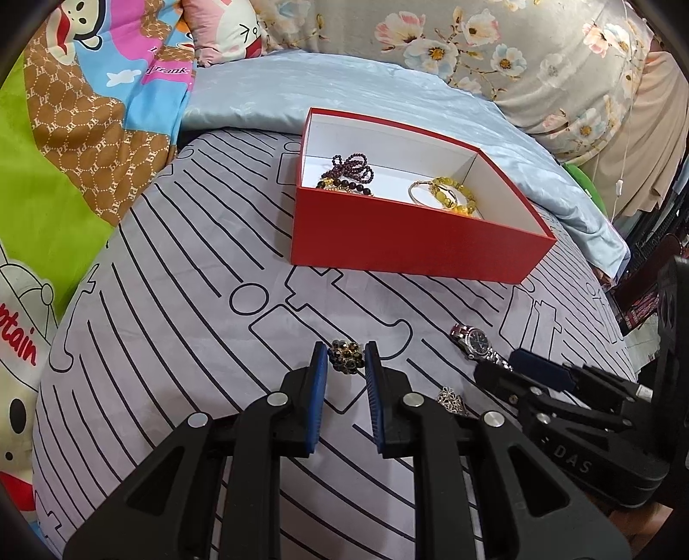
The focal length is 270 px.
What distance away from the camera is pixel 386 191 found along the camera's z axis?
276mm

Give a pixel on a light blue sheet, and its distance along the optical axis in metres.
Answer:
(345,91), 0.426 metres

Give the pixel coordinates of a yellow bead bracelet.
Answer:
(452, 194)

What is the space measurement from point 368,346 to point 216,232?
0.497ft

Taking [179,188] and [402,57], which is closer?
[179,188]

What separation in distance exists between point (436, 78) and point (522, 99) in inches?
16.20

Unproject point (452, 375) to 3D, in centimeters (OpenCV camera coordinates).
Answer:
(7.3, 6.5, 16.0)

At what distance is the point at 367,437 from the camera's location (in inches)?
5.01

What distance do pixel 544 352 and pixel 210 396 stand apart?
264 millimetres

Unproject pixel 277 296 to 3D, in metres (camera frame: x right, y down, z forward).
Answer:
(-0.044, 0.011, 0.170)

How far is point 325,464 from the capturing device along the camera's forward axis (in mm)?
114

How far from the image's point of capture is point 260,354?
5.63 inches

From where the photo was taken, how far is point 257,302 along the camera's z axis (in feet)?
0.536

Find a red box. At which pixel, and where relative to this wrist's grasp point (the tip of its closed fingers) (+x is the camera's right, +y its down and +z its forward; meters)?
[401, 241], offset (0.039, -0.060, 0.045)

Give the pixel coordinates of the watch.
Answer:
[474,340]

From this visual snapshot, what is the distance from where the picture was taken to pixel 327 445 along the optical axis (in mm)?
121

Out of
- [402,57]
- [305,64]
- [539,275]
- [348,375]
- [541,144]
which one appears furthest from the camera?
[541,144]

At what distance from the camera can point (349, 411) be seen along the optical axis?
0.443ft

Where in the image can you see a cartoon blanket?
(65, 129)

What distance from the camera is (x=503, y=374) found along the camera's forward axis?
0.128 metres

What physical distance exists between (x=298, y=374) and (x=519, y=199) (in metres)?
0.275
